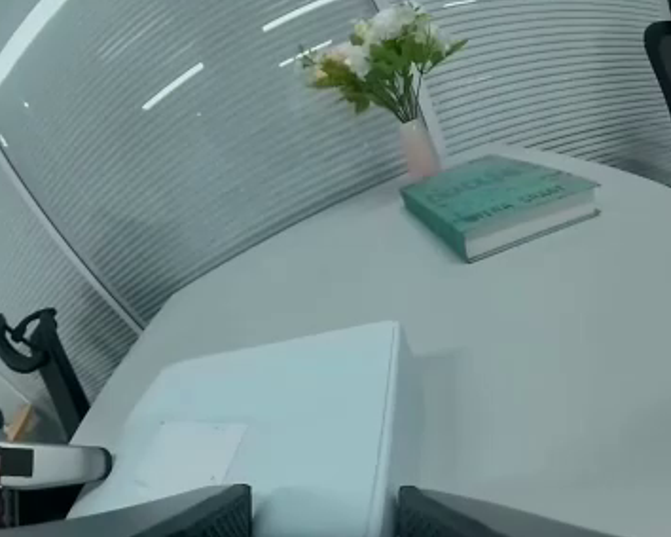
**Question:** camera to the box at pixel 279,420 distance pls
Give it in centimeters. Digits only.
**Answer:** 13.3

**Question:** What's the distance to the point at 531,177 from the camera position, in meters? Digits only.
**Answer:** 0.325

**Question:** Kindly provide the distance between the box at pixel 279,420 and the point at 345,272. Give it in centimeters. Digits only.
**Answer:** 27.4

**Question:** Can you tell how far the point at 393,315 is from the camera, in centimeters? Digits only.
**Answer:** 26.6

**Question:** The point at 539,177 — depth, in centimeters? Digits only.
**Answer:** 31.9

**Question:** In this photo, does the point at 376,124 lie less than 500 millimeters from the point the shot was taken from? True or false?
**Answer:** False.

